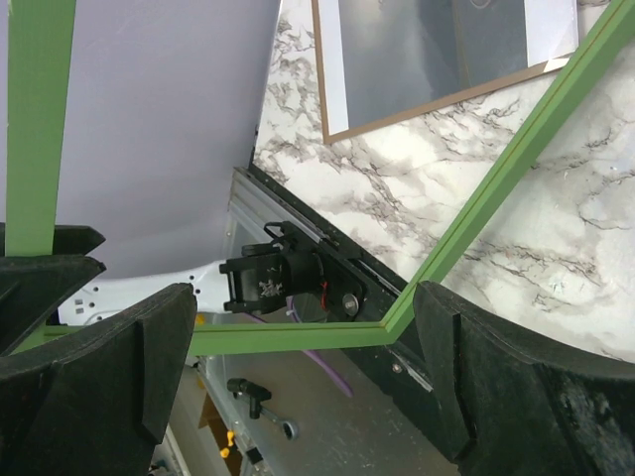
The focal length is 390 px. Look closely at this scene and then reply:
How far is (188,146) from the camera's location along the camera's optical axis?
2.228 feet

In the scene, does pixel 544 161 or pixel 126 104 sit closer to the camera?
pixel 544 161

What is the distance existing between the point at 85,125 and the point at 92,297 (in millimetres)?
284

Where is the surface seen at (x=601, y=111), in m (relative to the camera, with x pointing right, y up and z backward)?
(0.214, 0.098, -0.292)

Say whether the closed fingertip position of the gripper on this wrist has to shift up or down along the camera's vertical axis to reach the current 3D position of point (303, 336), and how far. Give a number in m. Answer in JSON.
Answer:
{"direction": "down", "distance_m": 0.056}

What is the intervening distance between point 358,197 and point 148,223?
16.37 inches

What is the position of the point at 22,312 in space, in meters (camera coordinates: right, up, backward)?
(-0.160, -0.039, -0.206)

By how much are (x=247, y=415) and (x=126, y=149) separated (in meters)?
0.57

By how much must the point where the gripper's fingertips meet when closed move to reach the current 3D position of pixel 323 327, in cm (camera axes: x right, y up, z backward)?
(0.9, -5.2, -16.8)

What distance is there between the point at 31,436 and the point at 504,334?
95 mm

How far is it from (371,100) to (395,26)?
8.2 cm

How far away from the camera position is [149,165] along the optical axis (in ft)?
2.15

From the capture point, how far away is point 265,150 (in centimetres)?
66.9

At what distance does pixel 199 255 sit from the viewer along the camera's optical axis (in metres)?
0.81

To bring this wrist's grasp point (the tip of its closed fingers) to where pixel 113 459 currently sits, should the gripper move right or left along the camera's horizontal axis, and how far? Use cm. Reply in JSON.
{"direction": "left", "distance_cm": 4.2}

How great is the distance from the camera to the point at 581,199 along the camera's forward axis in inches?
12.13

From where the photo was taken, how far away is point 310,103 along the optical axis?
0.56 m

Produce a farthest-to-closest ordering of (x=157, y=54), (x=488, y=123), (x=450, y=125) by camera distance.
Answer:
(x=157, y=54) > (x=450, y=125) > (x=488, y=123)

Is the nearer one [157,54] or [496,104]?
[496,104]

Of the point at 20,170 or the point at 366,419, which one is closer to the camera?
the point at 20,170

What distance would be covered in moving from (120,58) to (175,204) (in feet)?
0.85

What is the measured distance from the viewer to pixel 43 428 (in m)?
0.07

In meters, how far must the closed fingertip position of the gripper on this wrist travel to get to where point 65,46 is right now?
0.15

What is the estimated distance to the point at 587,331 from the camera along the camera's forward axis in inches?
12.35

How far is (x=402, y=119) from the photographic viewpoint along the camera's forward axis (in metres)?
0.43

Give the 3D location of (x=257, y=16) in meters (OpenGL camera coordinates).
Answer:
(-0.103, 0.368, -0.634)

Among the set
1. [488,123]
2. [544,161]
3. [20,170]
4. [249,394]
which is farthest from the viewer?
[249,394]
